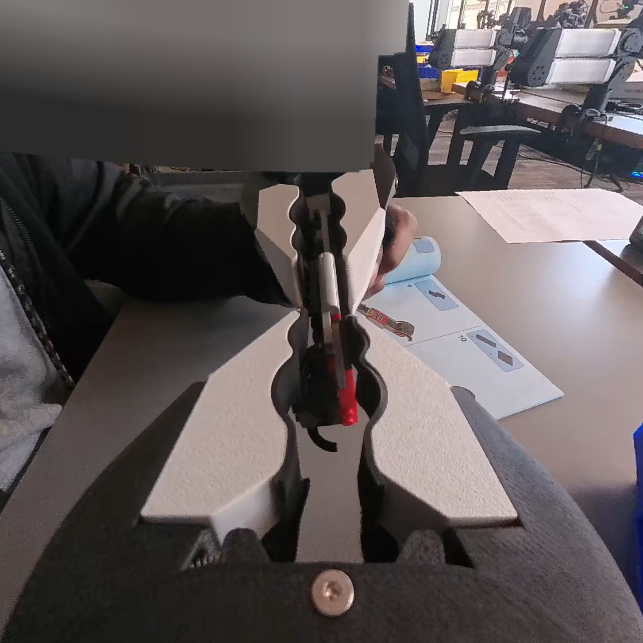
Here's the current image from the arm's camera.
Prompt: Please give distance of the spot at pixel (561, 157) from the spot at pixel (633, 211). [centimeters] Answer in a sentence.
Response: The vector from the spot at pixel (561, 157) to the spot at pixel (633, 211) has a length of 78.0 cm.

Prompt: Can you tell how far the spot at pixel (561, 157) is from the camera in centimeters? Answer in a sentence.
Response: Relative to the camera, the spot at pixel (561, 157) sits at a depth of 119.7 cm.

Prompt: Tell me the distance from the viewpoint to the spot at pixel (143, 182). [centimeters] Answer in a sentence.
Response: From the lens, the spot at pixel (143, 182) is about 38.6 cm away.

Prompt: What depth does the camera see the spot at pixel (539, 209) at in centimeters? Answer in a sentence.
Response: In this image, the depth of the spot at pixel (539, 209) is roughly 58.0 cm.

